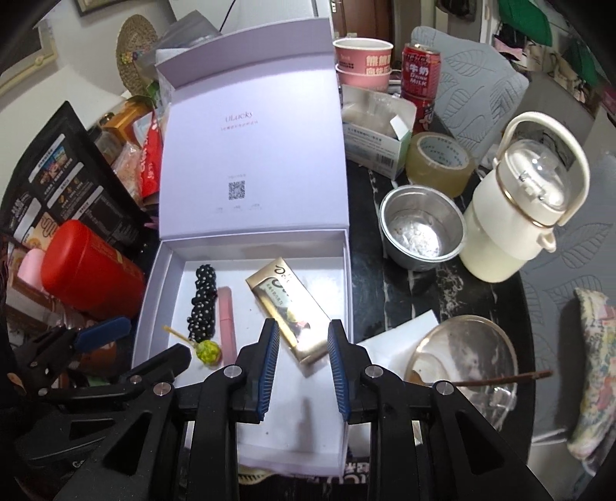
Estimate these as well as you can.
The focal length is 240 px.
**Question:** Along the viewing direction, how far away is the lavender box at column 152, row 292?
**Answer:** 23.3 centimeters

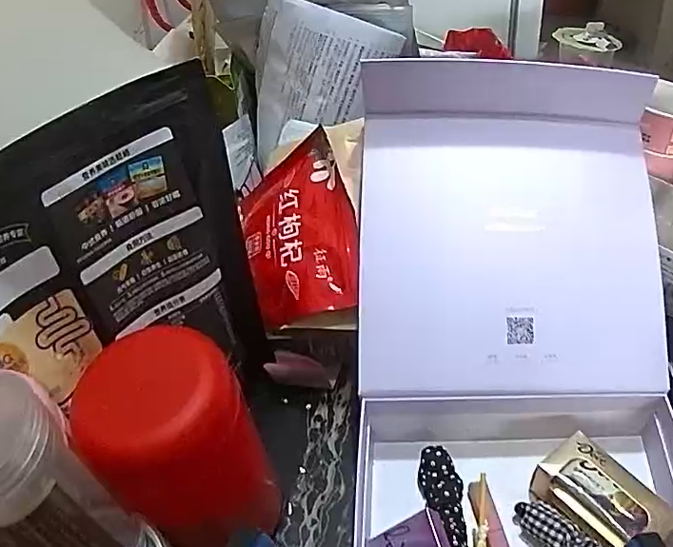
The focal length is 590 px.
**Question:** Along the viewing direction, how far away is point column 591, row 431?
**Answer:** 39.4 centimeters

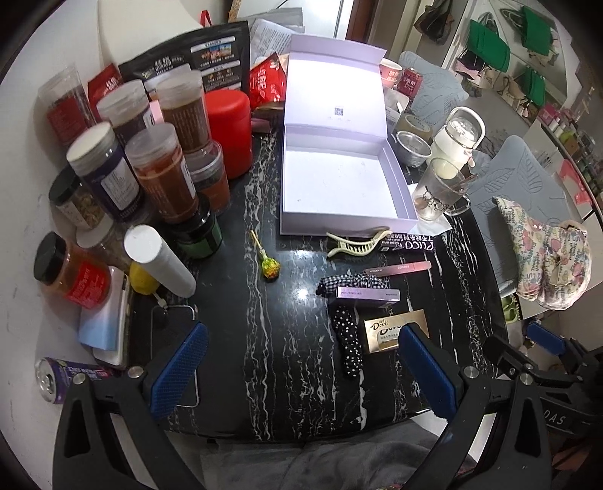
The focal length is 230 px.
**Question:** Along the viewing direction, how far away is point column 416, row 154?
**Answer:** 42.8 centimeters

